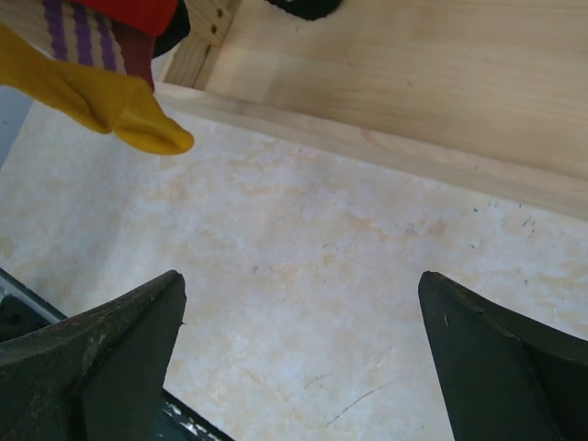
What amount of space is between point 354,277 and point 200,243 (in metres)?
0.191

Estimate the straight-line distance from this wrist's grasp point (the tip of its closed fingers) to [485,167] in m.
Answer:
0.239

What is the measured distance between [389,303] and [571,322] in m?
0.151

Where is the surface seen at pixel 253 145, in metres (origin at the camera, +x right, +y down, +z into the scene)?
(-0.048, -0.089, 0.478)

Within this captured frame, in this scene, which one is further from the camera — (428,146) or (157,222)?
(157,222)

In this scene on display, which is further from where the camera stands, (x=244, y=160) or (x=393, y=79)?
(x=244, y=160)

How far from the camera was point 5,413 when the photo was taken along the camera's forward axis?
2.46 inches

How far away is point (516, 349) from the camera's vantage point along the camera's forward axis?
0.078 meters

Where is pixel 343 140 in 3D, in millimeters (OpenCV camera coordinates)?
(48, -78, 383)

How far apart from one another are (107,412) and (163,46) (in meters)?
0.364

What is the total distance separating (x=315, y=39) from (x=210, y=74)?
14.6 cm

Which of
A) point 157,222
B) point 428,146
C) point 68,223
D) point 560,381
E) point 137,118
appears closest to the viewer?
point 560,381

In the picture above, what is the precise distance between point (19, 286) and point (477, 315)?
66.2cm

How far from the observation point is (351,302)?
389mm

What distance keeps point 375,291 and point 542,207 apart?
168 mm

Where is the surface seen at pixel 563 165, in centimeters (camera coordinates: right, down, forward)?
(23.8, -4.8, 33.6)

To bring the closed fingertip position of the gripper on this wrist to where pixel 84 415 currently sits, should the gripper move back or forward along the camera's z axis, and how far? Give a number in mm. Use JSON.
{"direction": "back", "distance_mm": 65}

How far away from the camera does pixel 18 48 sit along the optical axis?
0.654 feet

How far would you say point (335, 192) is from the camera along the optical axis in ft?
1.385

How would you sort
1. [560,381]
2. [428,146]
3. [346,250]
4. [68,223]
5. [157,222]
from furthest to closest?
[68,223], [157,222], [346,250], [428,146], [560,381]

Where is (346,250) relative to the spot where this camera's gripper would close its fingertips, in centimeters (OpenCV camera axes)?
(5.0, 0.9, 25.5)

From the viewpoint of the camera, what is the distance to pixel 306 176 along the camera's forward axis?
1.444 ft

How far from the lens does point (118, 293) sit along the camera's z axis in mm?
511

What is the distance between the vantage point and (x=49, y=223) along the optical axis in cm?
59.2

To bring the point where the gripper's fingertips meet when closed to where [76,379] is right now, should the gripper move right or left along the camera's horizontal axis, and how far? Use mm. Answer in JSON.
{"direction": "left", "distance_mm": 48}

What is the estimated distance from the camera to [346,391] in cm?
37.2

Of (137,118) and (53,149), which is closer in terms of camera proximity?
(137,118)
